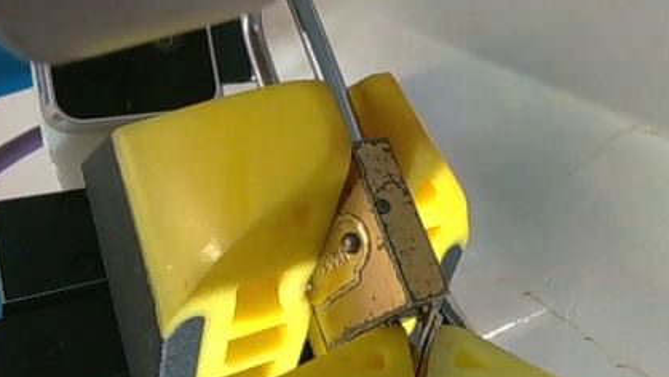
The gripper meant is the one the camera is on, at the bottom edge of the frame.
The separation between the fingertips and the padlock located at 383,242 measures 0.021 metres.
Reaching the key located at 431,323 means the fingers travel 0.001 metres to the right, 0.009 metres up and 0.002 metres back.
